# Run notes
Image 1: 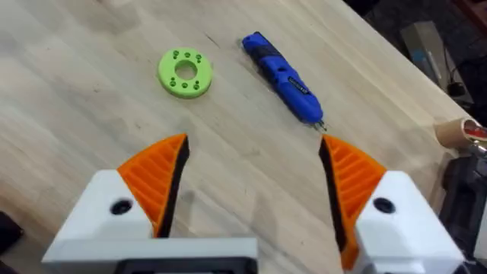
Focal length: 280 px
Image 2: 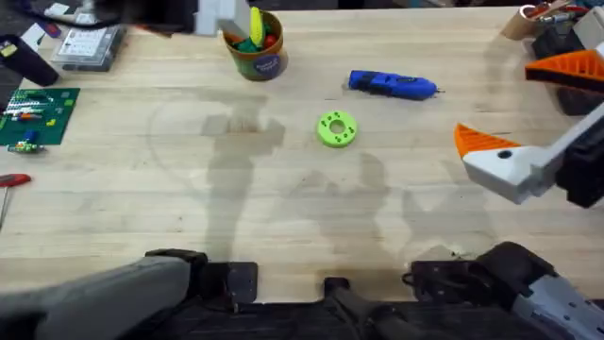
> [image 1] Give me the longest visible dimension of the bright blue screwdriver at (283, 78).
about 0.22 m
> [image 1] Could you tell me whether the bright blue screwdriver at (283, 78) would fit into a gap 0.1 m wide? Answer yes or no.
yes
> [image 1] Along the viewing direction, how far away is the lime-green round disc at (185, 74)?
about 0.49 m
